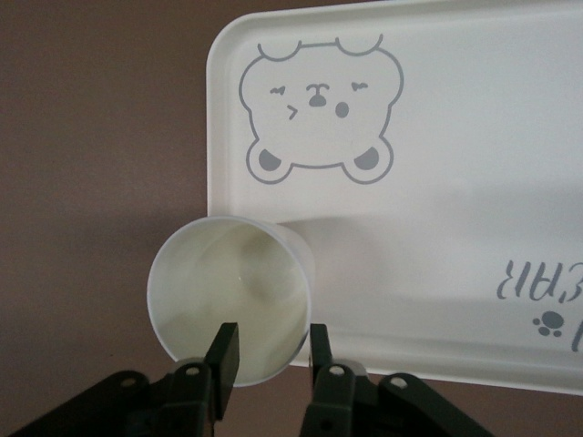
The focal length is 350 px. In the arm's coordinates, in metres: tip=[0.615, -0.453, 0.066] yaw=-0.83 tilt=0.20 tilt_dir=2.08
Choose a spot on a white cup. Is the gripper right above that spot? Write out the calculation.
White cup: pixel (223, 269)
Spot straight below the gripper: (275, 350)
Offset right in the image: about -0.045 m
Offset up in the image: about 0.031 m
Image right, in the arm's axes = (cos(yaw), sin(yaw)) = (cos(-0.83), sin(-0.83)) = (0.675, -0.738)
Image up, in the arm's axes = (-sin(yaw), cos(yaw)) = (0.738, 0.675)
Move = offset right * image right + offset up * image up = -0.045 * (0.675, -0.738) + 0.031 * (0.738, 0.675) = (-0.007, 0.054) m
Target = tip + move = (0.615, -0.453) + (-0.007, 0.054) = (0.608, -0.399) m
Length of the move = sqrt((-0.007)^2 + 0.054^2) = 0.054 m
Lined up (within 0.02 m)? 0.054 >= 0.02, so no
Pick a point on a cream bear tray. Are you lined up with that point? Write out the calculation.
Cream bear tray: pixel (405, 132)
Spot straight below the gripper: (275, 350)
Offset right in the image: about 0.068 m
Offset up in the image: about 0.113 m
Image right, in the arm's axes = (cos(yaw), sin(yaw)) = (cos(-0.83), sin(-0.83)) = (0.675, -0.738)
Image up, in the arm's axes = (-sin(yaw), cos(yaw)) = (0.738, 0.675)
Move = offset right * image right + offset up * image up = 0.068 * (0.675, -0.738) + 0.113 * (0.738, 0.675) = (0.129, 0.026) m
Target = tip + move = (0.615, -0.453) + (0.129, 0.026) = (0.744, -0.427) m
Length of the move = sqrt(0.129^2 + 0.026^2) = 0.132 m
Lined up (within 0.02 m)? 0.132 >= 0.02, so no
